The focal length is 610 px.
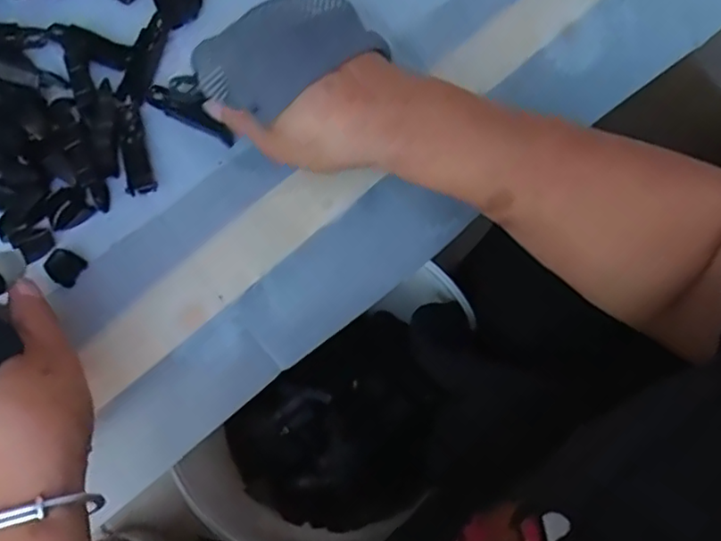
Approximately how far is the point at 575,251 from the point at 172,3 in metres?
0.299

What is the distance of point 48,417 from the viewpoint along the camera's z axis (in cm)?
25.5

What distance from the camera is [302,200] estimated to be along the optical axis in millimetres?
353

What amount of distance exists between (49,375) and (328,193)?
0.173 m

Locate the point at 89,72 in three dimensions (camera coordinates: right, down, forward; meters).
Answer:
(-0.176, -0.128, 0.396)

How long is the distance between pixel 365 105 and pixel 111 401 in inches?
8.20

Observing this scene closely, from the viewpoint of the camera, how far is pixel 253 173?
363mm

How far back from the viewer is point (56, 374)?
0.885 ft

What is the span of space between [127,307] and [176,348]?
0.126 ft

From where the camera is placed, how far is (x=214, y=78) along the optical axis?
324 mm

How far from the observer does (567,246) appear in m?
0.330

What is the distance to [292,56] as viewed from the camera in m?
0.310

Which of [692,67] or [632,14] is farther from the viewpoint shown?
[692,67]

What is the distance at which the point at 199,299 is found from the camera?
34.8cm

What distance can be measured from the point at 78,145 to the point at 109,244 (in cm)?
6.4

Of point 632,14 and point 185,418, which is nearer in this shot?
point 185,418

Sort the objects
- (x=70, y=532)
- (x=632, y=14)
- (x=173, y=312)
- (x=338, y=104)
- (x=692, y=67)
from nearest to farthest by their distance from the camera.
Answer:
(x=70, y=532) < (x=338, y=104) < (x=173, y=312) < (x=632, y=14) < (x=692, y=67)

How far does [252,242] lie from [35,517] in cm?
17.3

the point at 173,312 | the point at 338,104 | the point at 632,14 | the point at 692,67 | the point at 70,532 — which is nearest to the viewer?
the point at 70,532

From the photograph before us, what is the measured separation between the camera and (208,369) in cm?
35.0

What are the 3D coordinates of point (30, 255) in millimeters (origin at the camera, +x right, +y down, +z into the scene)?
(-196, -9, 362)

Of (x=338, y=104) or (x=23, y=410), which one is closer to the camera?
(x=23, y=410)

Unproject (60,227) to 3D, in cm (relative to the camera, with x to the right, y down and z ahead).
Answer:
(-17.8, -2.6, 36.2)
